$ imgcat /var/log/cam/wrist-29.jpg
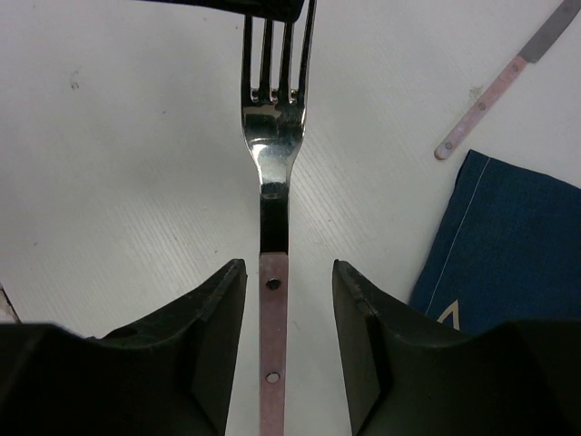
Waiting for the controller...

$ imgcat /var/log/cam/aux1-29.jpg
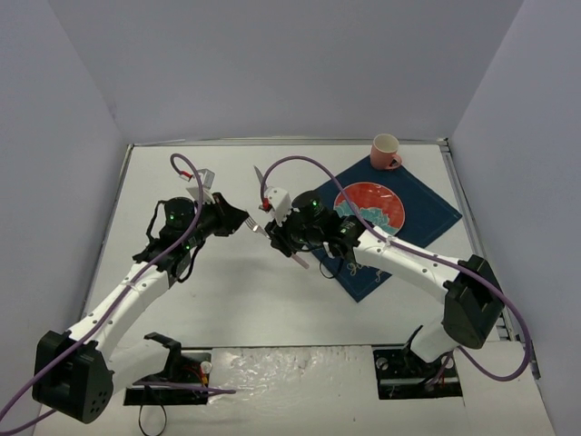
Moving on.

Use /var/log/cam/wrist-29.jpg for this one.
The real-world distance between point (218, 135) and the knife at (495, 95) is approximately 0.241 m.
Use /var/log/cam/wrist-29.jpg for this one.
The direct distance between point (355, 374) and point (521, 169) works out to 0.282 m.
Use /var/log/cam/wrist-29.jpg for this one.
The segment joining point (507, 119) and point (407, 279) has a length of 0.165 m.
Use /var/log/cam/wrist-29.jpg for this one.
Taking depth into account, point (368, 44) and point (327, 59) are 0.039 m apart.
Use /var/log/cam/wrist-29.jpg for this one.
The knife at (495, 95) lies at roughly 0.305 m from the camera.
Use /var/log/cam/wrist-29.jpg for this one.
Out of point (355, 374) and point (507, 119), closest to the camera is point (355, 374).
